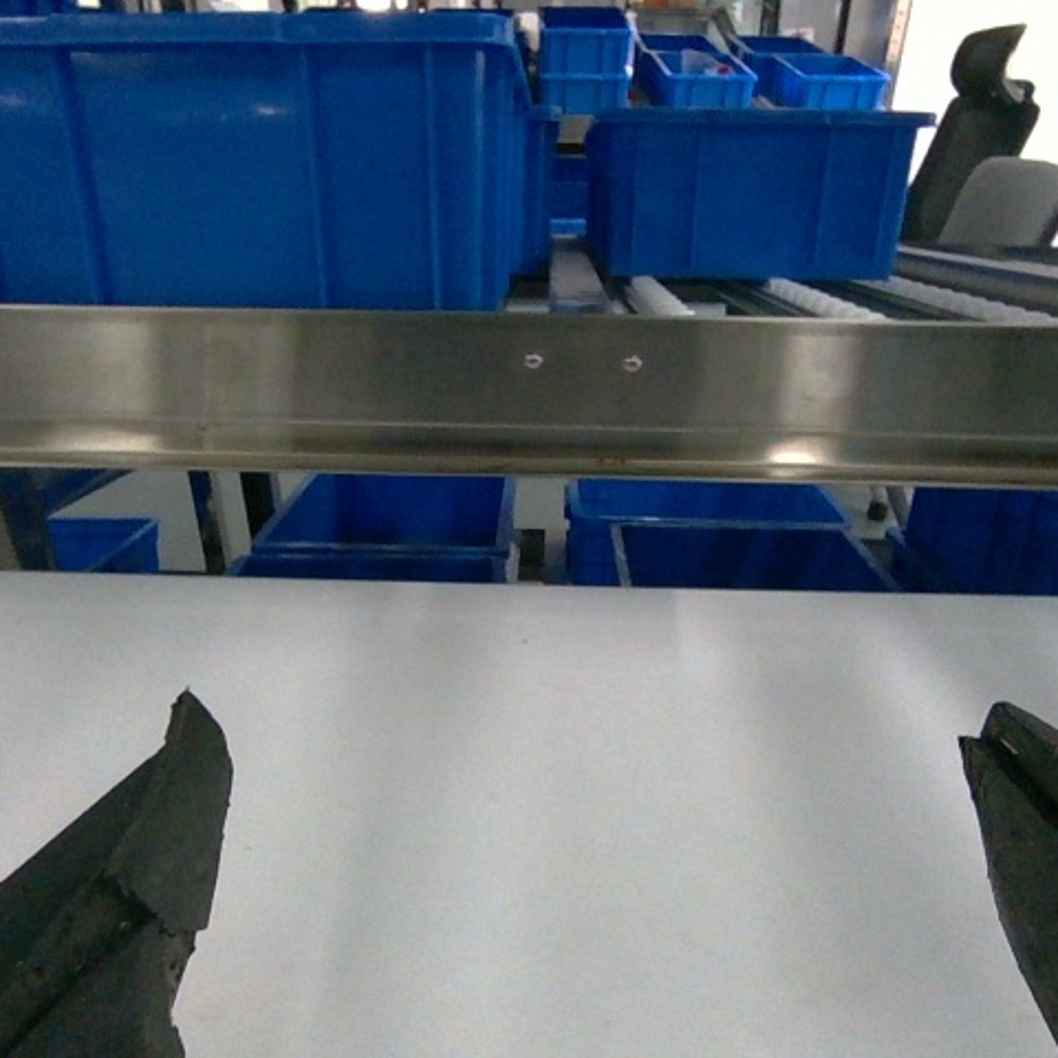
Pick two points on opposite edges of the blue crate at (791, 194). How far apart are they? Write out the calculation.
Physical size ~ 33.2 cm
Edge pixels: (588, 192), (903, 196)
Size in pixels = sqrt((903 - 588)**2 + (196 - 192)**2) = 315 px
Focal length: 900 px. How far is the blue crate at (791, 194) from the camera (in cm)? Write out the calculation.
Depth = focal length * physical size / size in pixels = 900 * 33.2 / 315 = 94.9 cm
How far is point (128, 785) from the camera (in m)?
0.088
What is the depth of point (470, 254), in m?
0.521
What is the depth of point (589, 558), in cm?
124.3
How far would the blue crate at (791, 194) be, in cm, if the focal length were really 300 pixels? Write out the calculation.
Depth = focal length * physical size / size in pixels = 300 * 33.2 / 315 = 31.6 cm
